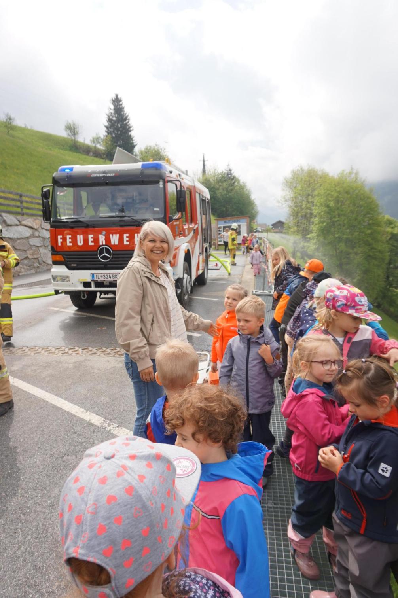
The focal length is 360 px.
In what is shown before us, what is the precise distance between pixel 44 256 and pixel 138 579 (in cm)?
1750

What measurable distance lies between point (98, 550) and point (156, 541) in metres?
0.12

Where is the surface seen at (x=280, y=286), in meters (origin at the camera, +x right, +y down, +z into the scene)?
(1.15, -0.18, 5.09)

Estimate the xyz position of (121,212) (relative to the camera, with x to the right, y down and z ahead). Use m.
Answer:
(-1.51, -1.68, 7.01)

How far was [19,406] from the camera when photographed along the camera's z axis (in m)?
3.99

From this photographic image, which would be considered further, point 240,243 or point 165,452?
point 240,243

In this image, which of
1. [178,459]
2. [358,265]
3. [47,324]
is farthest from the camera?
[358,265]

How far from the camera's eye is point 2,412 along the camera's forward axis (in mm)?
3773

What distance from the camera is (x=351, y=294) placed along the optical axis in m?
2.37

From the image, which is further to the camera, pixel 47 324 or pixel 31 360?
pixel 47 324

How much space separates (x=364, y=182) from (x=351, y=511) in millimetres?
40078

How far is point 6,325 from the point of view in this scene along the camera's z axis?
19.4ft

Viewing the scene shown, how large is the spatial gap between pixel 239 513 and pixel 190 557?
257mm

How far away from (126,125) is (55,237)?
75.0 meters

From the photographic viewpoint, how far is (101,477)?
0.74m

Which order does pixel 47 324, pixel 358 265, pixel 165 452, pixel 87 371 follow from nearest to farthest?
1. pixel 165 452
2. pixel 87 371
3. pixel 47 324
4. pixel 358 265

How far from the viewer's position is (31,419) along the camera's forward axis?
3.73 meters

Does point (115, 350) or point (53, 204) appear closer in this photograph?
point (115, 350)

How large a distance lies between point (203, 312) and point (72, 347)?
315cm

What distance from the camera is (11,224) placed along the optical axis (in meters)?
15.0

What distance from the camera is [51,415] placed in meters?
3.80

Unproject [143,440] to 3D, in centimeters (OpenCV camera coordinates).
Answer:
(-13, 34, 86)

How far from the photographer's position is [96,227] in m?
6.98
